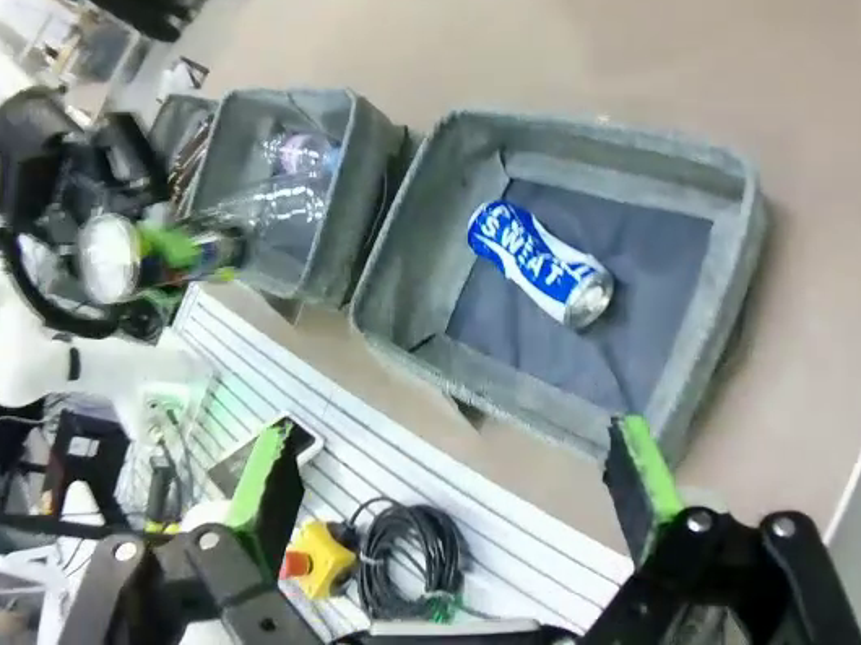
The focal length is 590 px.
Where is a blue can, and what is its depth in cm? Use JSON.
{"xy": [540, 260], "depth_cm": 44.3}
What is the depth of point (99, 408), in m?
2.093
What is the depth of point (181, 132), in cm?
100.4
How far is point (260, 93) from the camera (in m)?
0.684
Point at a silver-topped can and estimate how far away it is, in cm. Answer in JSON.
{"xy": [109, 257], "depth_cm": 30.6}
